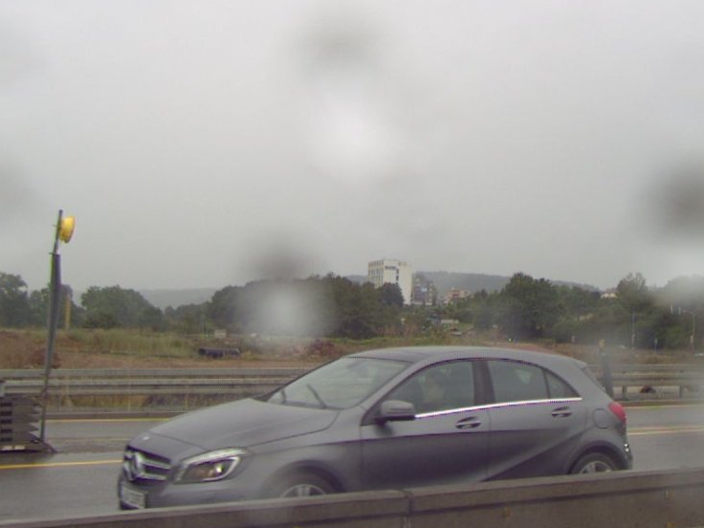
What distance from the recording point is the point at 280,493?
20.2 ft

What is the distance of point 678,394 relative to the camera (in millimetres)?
23270

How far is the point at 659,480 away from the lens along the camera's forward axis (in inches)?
264

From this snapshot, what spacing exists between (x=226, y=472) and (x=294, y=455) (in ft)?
2.28

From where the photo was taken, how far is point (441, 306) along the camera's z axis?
2875cm

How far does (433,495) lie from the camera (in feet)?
18.6

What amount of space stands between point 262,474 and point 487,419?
1.80 m

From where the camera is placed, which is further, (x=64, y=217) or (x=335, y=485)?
(x=64, y=217)

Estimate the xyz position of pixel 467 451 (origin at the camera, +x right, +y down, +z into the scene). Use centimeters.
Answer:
(83, 130, 674)

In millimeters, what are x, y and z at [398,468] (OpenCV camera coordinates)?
(319, 1357, 6440)

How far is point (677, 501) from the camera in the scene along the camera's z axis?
6.78m

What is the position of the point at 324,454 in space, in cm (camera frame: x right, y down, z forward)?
(-18, 124, 628)

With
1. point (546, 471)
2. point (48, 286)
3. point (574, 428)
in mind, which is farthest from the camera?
point (48, 286)

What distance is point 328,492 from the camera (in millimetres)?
5737

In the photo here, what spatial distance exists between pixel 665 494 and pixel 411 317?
878 inches

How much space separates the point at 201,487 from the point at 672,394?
19.4m

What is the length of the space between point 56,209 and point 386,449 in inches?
292

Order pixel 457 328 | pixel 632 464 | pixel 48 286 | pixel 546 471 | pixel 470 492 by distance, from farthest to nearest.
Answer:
pixel 457 328 > pixel 48 286 > pixel 632 464 > pixel 546 471 > pixel 470 492

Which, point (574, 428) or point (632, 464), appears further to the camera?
point (574, 428)

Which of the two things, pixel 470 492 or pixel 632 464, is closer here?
pixel 470 492

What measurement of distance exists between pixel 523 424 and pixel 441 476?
824 millimetres

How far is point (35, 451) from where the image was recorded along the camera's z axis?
11699mm

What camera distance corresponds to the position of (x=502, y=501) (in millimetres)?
5834
